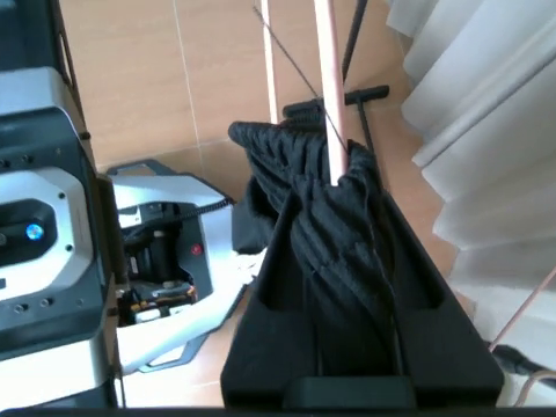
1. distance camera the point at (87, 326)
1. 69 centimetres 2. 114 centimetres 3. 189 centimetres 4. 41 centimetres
4
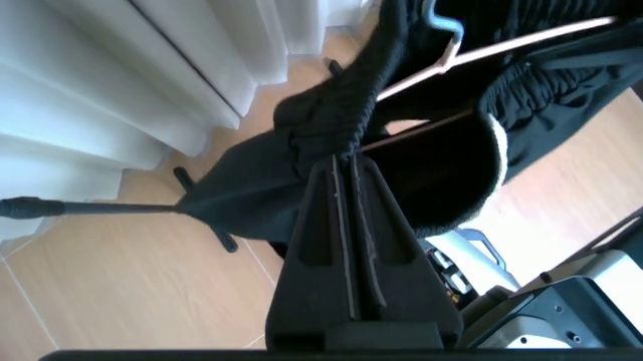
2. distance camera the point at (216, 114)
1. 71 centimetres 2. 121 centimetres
2
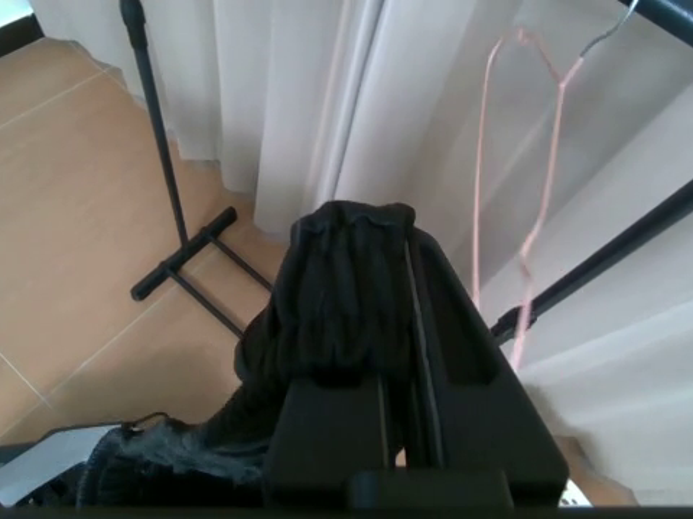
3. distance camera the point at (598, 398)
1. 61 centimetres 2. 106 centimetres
2
